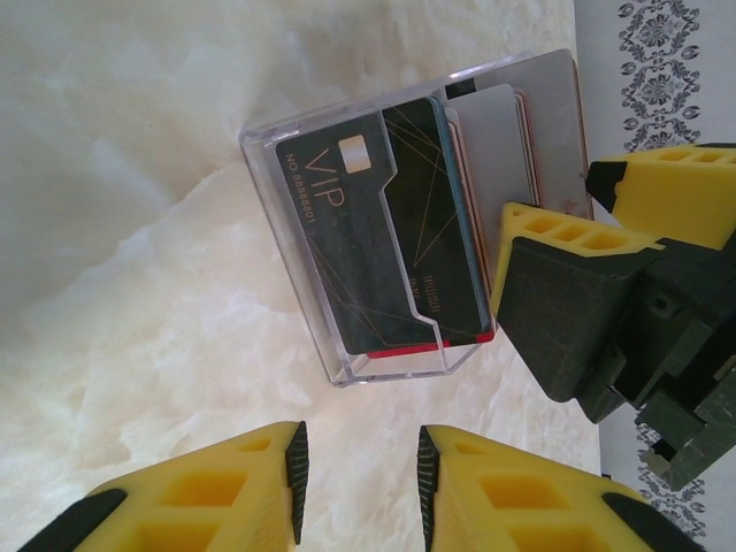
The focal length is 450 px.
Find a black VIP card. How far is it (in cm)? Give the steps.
Pixel: (338, 167)
Edge pixels: (315, 259), (466, 214)
Apparent size = √((466 - 315)² + (259 - 214)²) = 158 px
Actual size ≈ 5.5 cm
Distance = focal length × actual size / apparent size = 450 × 5.5 / 158 = 15.7 cm
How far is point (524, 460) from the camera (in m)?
0.07
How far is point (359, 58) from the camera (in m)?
0.20
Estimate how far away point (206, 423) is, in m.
0.14
